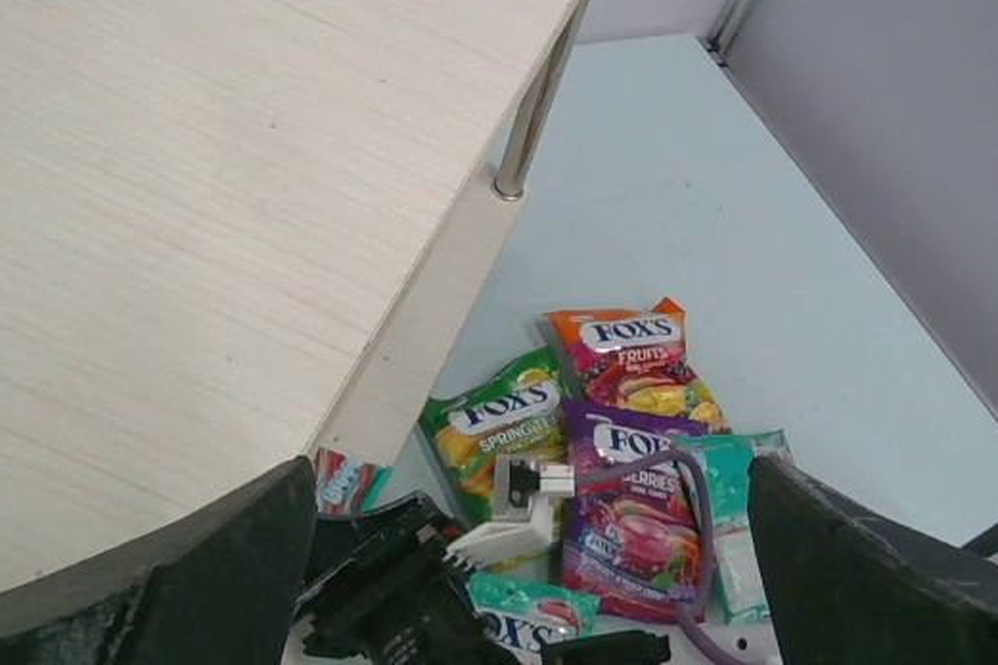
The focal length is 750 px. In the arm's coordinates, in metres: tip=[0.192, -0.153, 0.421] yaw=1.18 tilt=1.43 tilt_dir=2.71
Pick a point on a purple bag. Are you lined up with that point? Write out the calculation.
Purple bag: pixel (633, 550)
Going straight down, the gripper lands at: (469, 566)
Offset right in the picture: about 0.173 m
Offset up in the picture: about 0.115 m
Picture right, in the arm's axes = (cos(yaw), sin(yaw)) = (cos(1.18), sin(1.18)) = (0.381, 0.925)
Picture up, in the arm's axes = (-sin(yaw), cos(yaw)) = (-0.925, 0.381)
Move = offset right * picture right + offset up * picture up = 0.173 * (0.381, 0.925) + 0.115 * (-0.925, 0.381) = (-0.040, 0.204) m
Goal = tip + move = (0.192, -0.153) + (-0.040, 0.204) = (0.152, 0.051) m
Length of the move = sqrt((-0.040)^2 + 0.204^2) = 0.208 m
Lined up (within 0.02 m)? 0.208 >= 0.02, so no
